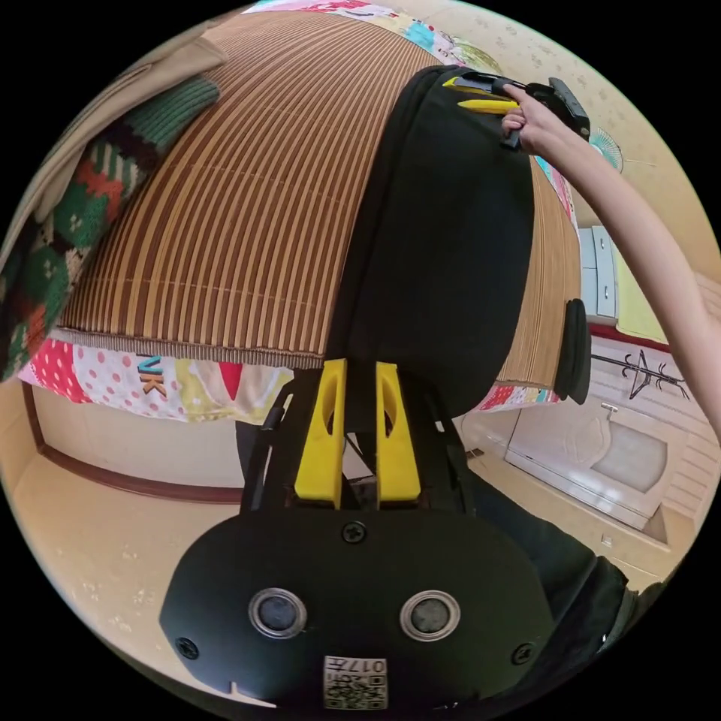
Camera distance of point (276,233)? 14.2 cm
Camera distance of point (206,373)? 14.3 cm
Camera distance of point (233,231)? 12.5 cm
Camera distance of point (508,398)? 43.5 cm
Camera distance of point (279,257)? 14.9 cm
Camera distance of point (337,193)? 15.6 cm
